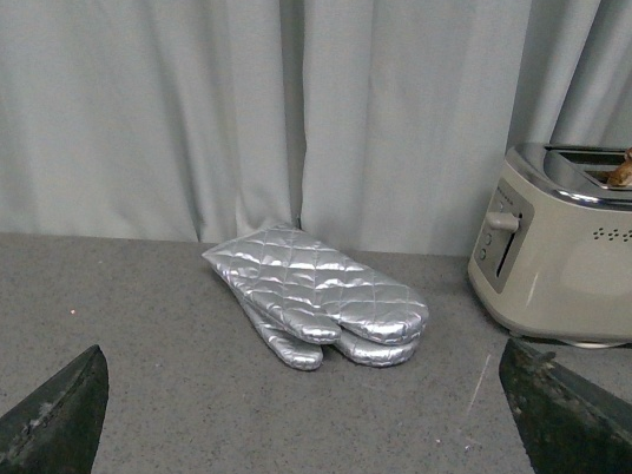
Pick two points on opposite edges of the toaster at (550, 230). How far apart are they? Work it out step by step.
Actual span ≈ 22.6 cm
Edge pixels: (550, 145), (550, 337)
Apparent span = 337 − 145 = 192 px
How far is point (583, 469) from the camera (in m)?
0.08
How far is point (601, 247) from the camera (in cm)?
45.2
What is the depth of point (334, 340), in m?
0.48
